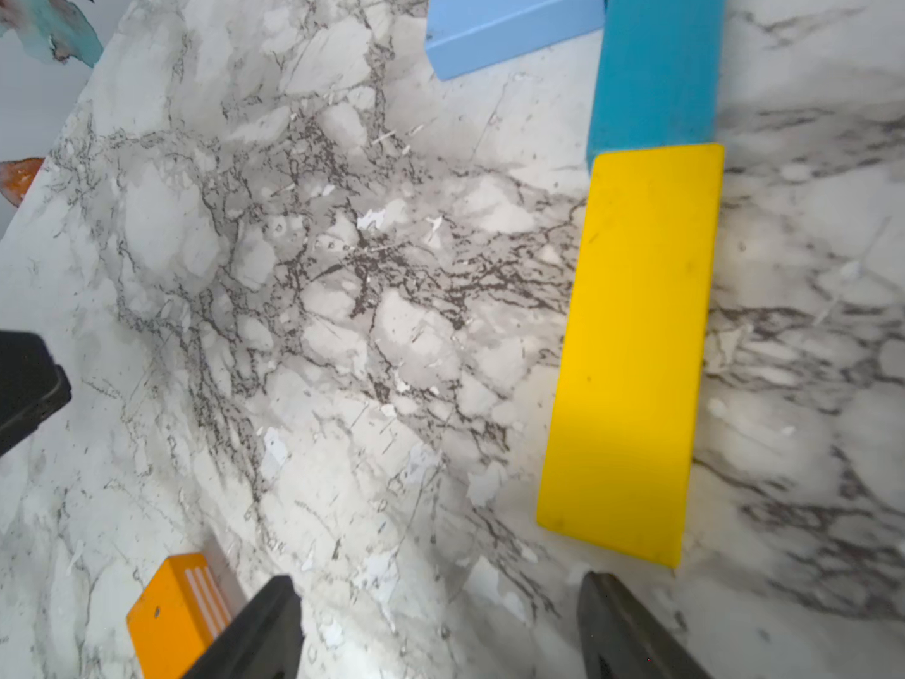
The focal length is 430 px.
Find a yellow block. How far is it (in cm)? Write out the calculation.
Position in the image: (618, 454)
Endpoints: (607, 547), (652, 149)
Apparent size = √((652 − 607)² + (547 − 149)²) = 401 px
Physical size ≈ 8.8 cm
Depth = focal length × physical size / apparent size = 430 × 8.8 / 401 = 9.4 cm
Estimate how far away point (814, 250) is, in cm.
9.8
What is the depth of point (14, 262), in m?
0.307
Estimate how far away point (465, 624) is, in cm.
11.2
